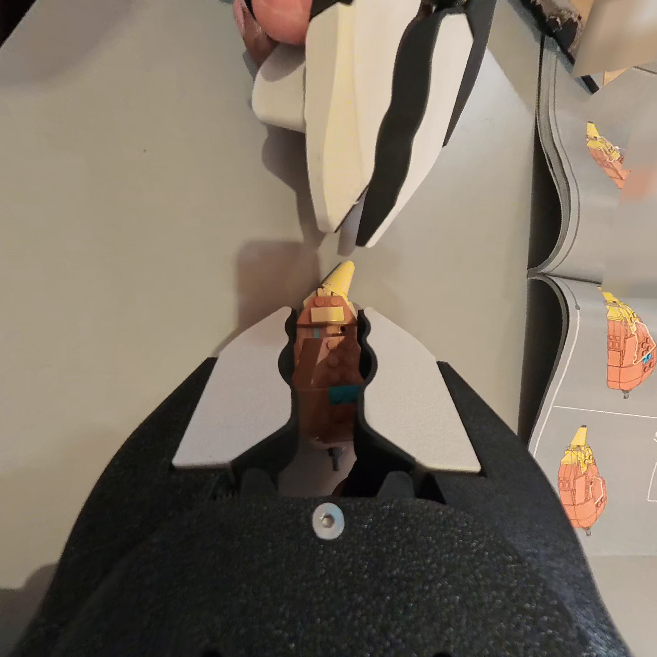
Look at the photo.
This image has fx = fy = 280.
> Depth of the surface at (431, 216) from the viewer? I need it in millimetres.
Roughly 181 mm
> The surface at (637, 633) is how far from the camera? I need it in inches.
Roughly 7.3 in
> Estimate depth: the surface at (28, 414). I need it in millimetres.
Roughly 136 mm
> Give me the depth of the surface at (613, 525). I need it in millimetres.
Roughly 186 mm
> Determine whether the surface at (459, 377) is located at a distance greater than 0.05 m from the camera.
Yes
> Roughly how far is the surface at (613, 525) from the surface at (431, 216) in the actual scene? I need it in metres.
Roughly 0.241 m
